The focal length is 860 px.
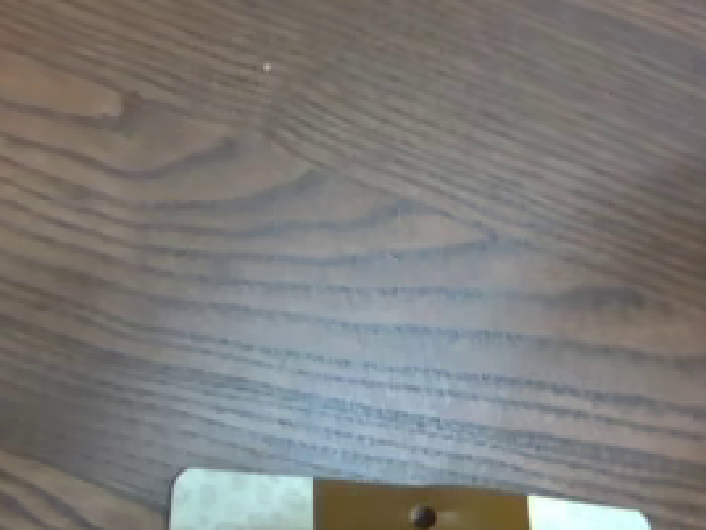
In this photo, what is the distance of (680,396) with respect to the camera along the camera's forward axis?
306 millimetres

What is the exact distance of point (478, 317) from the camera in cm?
29.5

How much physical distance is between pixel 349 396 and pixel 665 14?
0.178m

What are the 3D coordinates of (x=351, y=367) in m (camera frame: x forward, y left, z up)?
(0.281, 0.001, -0.033)

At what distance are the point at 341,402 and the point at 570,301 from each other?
3.36 inches

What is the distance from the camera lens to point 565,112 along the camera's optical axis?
0.317 meters

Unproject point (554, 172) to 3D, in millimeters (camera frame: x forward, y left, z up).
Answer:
(312, -66, 30)

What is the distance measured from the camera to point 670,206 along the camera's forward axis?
0.320 meters

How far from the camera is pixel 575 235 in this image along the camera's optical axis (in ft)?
1.014

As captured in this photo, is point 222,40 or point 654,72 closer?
point 222,40

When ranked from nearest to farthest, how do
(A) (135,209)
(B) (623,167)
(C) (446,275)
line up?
(A) (135,209) < (C) (446,275) < (B) (623,167)

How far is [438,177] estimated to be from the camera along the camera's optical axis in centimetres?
30.1

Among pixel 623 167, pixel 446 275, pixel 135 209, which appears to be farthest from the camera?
pixel 623 167

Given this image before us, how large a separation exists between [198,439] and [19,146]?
11.1 centimetres

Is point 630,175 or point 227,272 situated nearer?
point 227,272

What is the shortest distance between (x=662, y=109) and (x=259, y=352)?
0.543 feet

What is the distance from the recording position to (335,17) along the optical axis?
30.4 cm

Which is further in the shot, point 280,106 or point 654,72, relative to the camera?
point 654,72

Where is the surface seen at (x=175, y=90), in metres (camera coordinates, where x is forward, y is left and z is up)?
(0.285, 0.060, 0.058)

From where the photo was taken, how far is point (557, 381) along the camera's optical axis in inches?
11.69

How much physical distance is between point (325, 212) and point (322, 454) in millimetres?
79

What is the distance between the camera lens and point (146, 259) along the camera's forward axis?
0.889 feet

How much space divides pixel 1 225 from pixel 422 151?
0.466 ft
